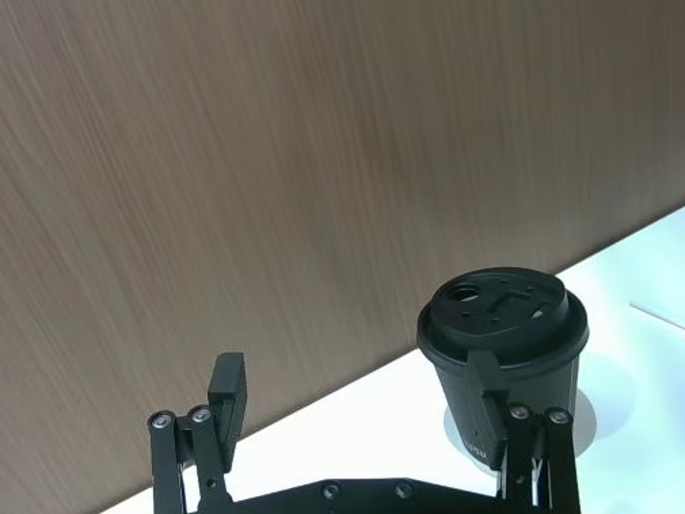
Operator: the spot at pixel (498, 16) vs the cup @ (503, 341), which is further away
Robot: spot at pixel (498, 16)
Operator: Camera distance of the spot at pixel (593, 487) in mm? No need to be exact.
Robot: 292
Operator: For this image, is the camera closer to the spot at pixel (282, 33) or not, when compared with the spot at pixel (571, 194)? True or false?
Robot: true
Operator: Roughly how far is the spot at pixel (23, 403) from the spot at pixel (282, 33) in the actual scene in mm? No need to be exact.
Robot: 285
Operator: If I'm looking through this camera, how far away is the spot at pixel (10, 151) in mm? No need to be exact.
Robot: 290
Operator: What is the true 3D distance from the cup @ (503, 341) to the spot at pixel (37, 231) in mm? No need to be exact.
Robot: 267
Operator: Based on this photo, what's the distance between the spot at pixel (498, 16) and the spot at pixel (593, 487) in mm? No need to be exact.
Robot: 325
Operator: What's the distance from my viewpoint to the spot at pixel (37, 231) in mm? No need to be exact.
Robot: 307
